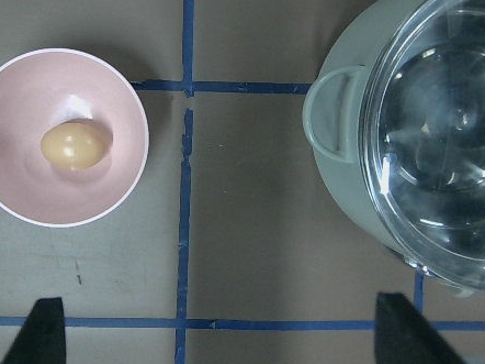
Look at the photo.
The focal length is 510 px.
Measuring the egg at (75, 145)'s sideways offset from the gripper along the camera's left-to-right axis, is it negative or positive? negative
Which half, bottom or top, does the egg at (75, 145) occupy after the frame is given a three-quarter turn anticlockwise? top
